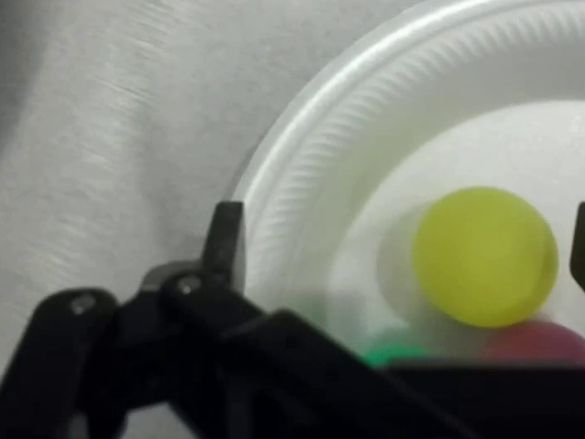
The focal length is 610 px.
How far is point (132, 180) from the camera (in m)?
0.21
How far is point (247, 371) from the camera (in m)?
0.09
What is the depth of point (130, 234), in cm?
21.1
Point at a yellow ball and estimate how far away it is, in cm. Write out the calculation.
Pixel: (483, 249)
Opposite edges: (418, 228), (552, 285)
Span in pixels = sqrt((552 - 418)^2 + (285 - 228)^2) = 146 px
Actual span ≈ 3.8 cm
Distance from the camera = focal length * actual span / span in pixels = 610 * 3.8 / 146 = 15.9 cm
